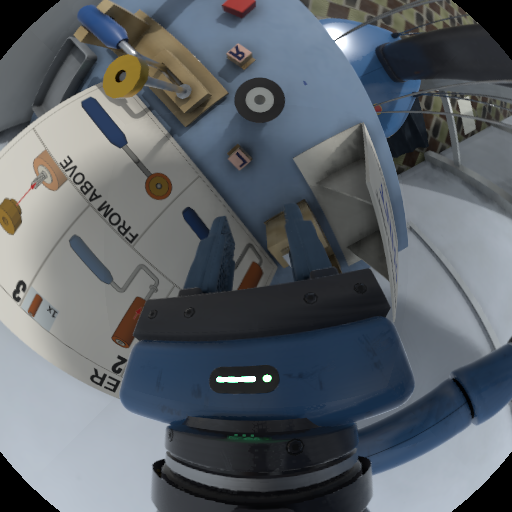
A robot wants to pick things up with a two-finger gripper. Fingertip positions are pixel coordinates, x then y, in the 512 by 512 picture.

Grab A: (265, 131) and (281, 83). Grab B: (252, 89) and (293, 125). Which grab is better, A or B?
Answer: A

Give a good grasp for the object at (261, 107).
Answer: [[225, 99], [292, 109]]

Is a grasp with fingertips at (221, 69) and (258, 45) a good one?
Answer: Yes

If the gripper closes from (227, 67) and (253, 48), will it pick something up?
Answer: Yes

